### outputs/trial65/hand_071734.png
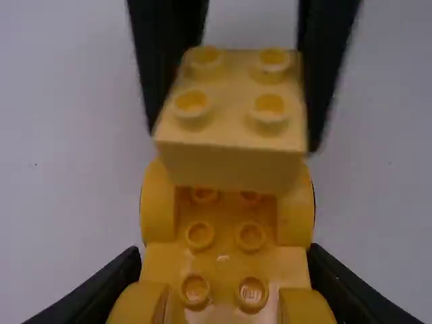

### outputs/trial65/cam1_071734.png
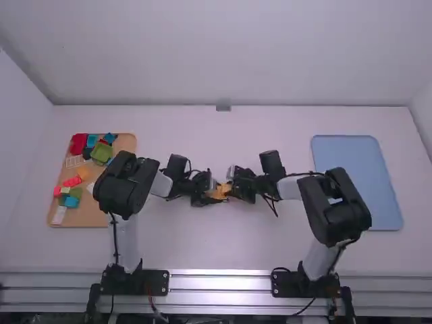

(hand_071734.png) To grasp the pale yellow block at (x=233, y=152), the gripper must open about 3.5 cm.
